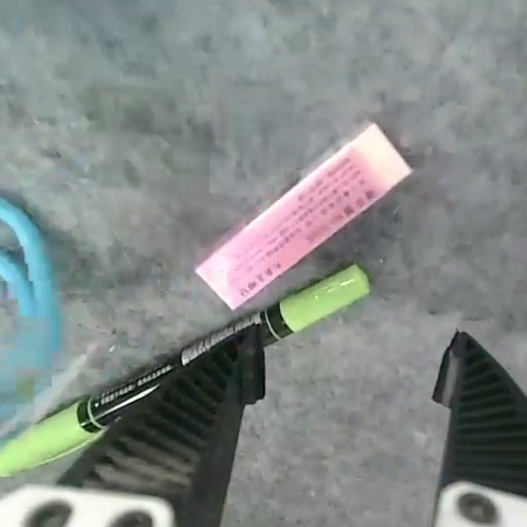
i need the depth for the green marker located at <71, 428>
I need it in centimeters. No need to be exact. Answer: 16 cm
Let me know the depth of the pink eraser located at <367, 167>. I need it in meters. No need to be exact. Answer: 0.13 m
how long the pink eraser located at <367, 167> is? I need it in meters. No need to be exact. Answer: 0.06 m
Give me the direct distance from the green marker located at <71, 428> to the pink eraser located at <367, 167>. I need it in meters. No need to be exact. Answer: 0.13 m
